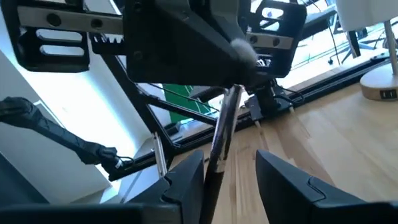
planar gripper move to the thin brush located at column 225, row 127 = 0.00 metres to the left, then 0.02 metres up
